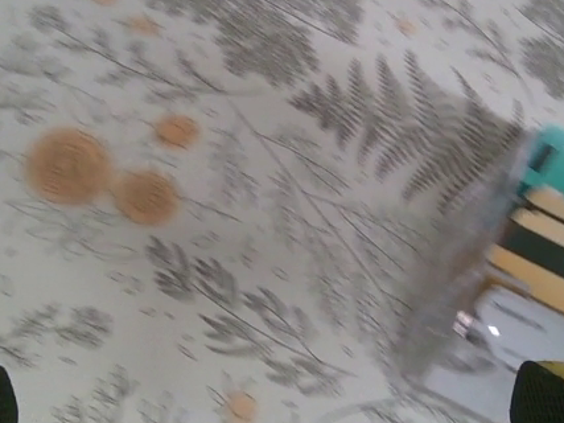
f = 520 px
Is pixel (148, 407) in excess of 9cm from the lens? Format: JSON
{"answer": true}
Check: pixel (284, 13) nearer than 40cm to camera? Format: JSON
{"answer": true}
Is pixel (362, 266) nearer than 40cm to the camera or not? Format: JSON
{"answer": true}
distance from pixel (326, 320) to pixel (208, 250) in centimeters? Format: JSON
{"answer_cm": 6.5}
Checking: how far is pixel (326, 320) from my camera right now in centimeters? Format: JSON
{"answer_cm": 24.4}
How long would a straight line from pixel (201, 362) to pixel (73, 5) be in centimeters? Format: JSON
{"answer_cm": 19.9}
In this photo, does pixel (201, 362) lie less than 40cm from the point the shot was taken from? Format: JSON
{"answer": true}
